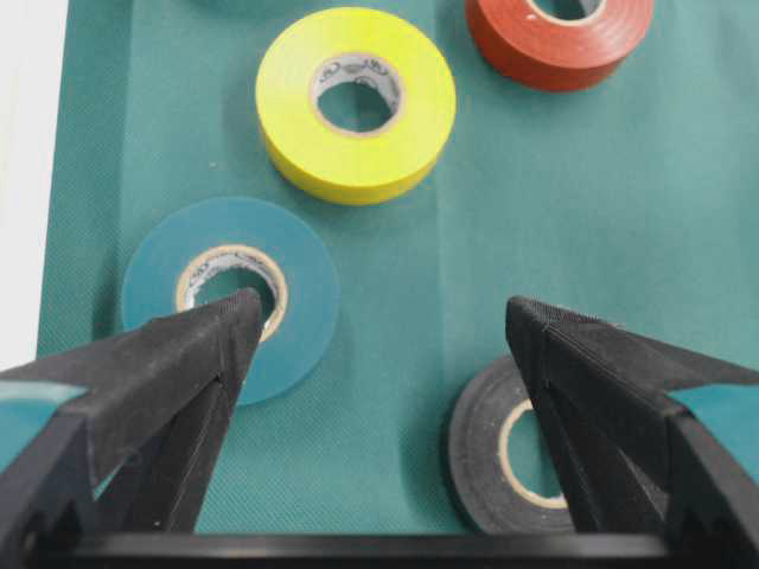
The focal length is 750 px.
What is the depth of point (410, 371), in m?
0.27
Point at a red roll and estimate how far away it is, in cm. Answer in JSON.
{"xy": [547, 52], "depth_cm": 29.2}
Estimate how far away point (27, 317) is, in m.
0.22
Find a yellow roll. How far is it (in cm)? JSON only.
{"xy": [330, 48], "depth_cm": 28.4}
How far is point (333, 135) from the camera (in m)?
0.27
